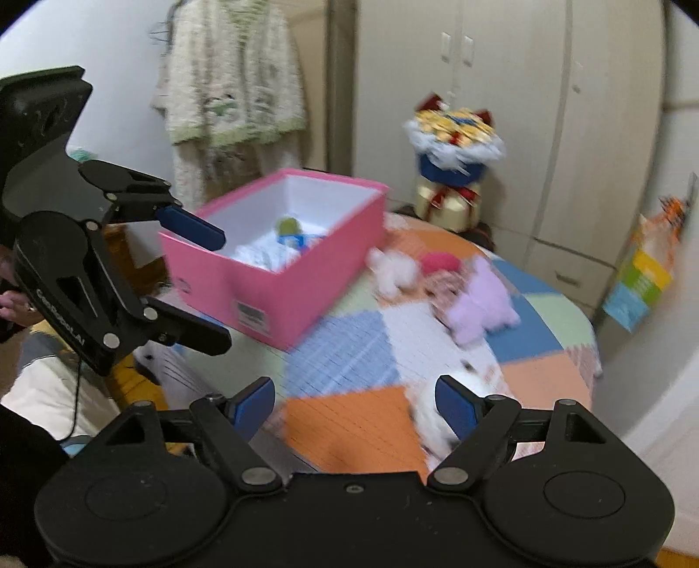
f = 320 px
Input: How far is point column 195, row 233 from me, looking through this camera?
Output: 209 mm.
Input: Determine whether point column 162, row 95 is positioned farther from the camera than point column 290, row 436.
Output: Yes.
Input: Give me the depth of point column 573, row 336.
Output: 406 mm.
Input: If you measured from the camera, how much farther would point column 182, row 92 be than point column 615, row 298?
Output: 185 mm.
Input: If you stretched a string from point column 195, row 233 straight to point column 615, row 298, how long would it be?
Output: 836 mm.
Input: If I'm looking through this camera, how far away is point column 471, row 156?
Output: 721 mm.
